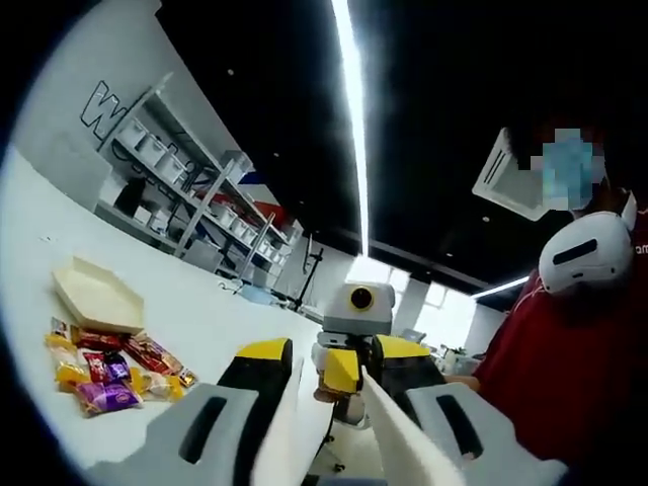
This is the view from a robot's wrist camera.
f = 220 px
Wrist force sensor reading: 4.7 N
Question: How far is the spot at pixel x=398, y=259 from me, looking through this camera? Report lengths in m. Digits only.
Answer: 5.10

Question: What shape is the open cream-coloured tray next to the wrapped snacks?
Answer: It is a shallow tray with angled corners, roughly like a stretched hexagon or octagon.

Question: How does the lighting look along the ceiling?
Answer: A bright white strip of light stands out sharply against the dark ceiling.

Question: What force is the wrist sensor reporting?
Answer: The wrist sensor is reporting a force of 4.7 N.

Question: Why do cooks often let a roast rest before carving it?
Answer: Resting helps the meat keep more of its juices when it is cut.

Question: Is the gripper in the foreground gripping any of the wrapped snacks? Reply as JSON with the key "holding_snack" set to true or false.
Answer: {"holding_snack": false}

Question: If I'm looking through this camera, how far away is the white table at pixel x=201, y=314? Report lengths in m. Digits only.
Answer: 0.52

